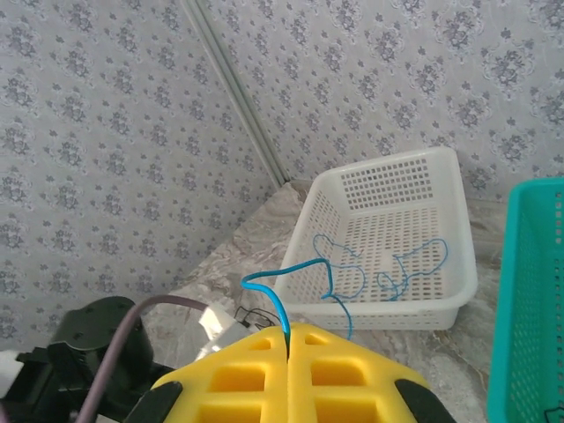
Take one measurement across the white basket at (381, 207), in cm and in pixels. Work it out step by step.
Physical size ≈ 26.5 cm
Edge pixels: (282, 264), (469, 233)
Apparent size = √((469 - 282)² + (264 - 233)²) = 190 px
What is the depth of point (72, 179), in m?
0.679
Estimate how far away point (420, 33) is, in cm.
51.9
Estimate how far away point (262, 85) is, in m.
0.836
